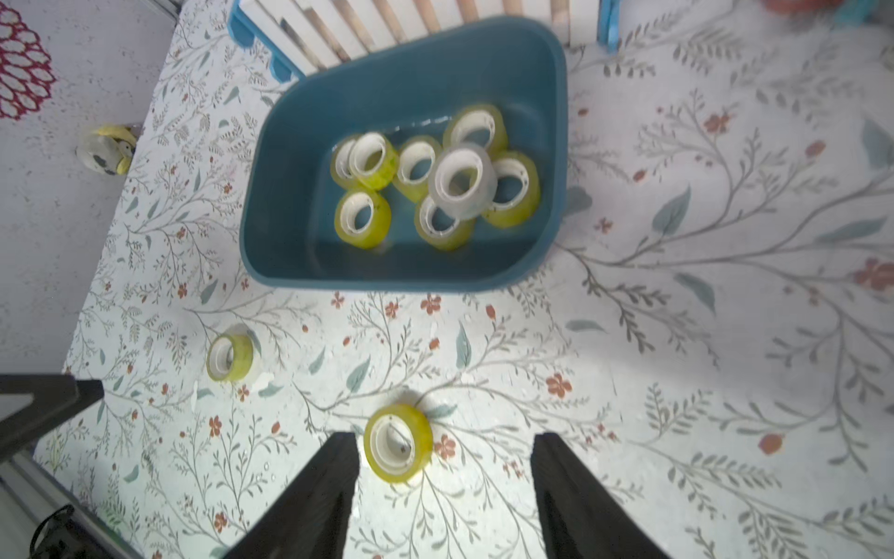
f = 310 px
(1) is the storage box at (271, 232) left of the jaws
Solution: Yep
(2) Measured only along the gripper's pointing direction, how far away from the fingertips is the storage box at (271, 232) in inches?
Solution: 7.7 inches
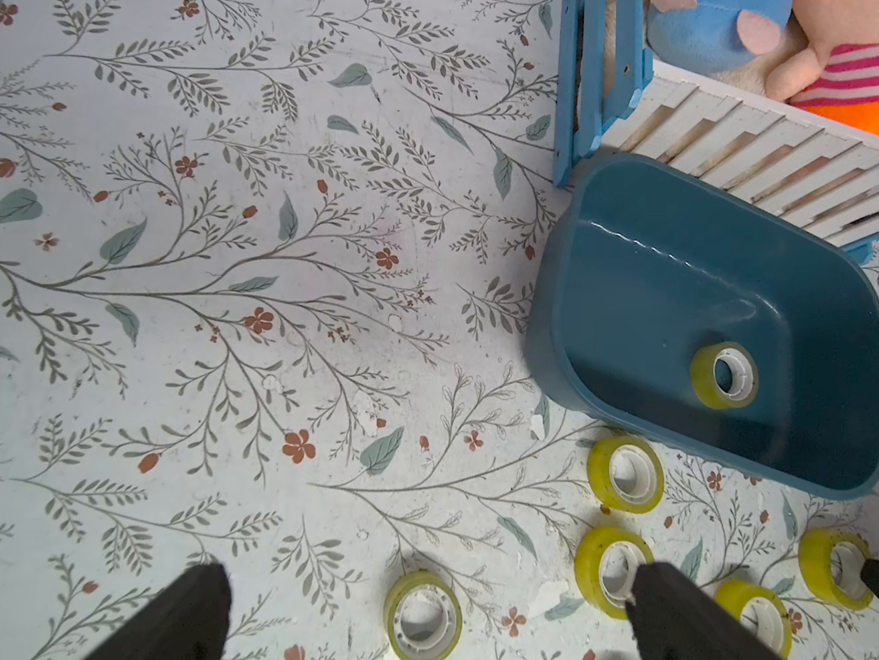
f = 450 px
(3) is the roll at (421, 619) left of the jaws
Solution: Yep
(4) Measured only along the gripper's pointing direction, how far away from the fingertips is the roll at (421, 619) in inches?
Solution: 4.0 inches
